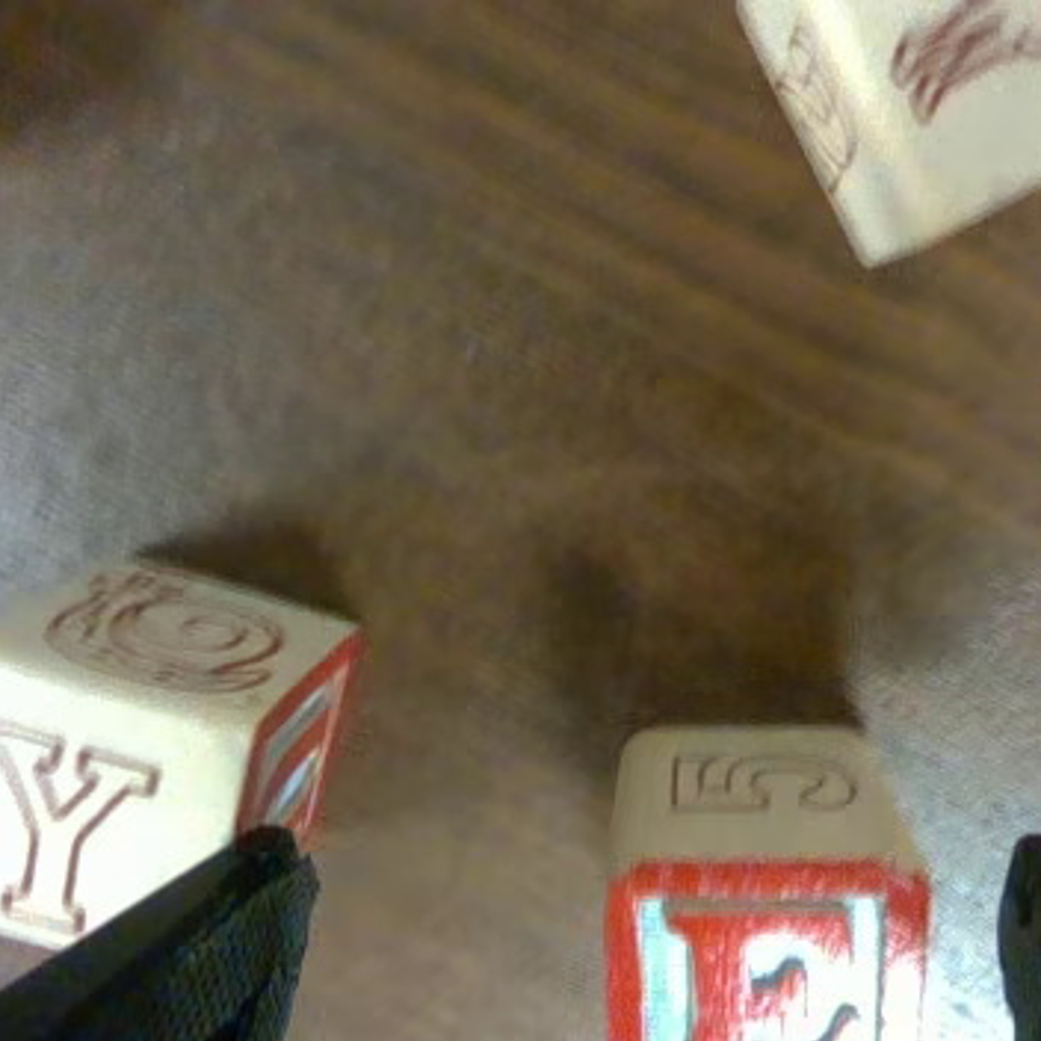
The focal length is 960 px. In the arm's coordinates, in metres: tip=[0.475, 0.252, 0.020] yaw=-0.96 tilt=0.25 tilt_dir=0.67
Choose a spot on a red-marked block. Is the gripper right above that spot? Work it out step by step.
Red-marked block: at (770, 897)
Going straight down, the gripper lands at: (646, 881)
Error right in the picture ~ 0.012 m
Error up in the picture ~ 0.003 m
Picture right, in the arm's axes = (cos(yaw), sin(yaw)) = (cos(-0.96), sin(-0.96)) = (0.574, -0.819)
Picture up, in the arm's axes = (-sin(yaw), cos(yaw)) = (0.819, 0.574)
Move = error right * picture right + error up * picture up = 0.012 * (0.574, -0.819) + 0.003 * (0.819, 0.574) = (0.009, -0.008) m
New position = tip + move = (0.475, 0.252) + (0.009, -0.008) = (0.484, 0.244) m
Distance to move = sqrt(0.009**2 + (-0.008)**2) = 0.012 m
Lined up (within 0.02 m)? 0.012 < 0.02, so yes
